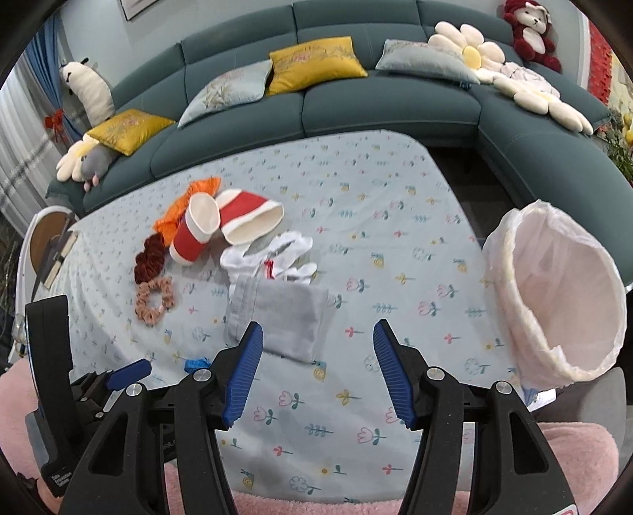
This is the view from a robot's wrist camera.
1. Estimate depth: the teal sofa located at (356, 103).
Looking through the camera, the teal sofa located at (356, 103) is about 710 millimetres away.
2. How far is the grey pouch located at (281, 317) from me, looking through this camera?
The grey pouch located at (281, 317) appears at a camera distance of 238 millimetres.
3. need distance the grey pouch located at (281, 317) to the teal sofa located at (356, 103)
The distance separating the grey pouch located at (281, 317) and the teal sofa located at (356, 103) is roughly 793 millimetres.
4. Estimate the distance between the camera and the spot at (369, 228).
The camera is separated from the spot at (369, 228) by 296 millimetres.
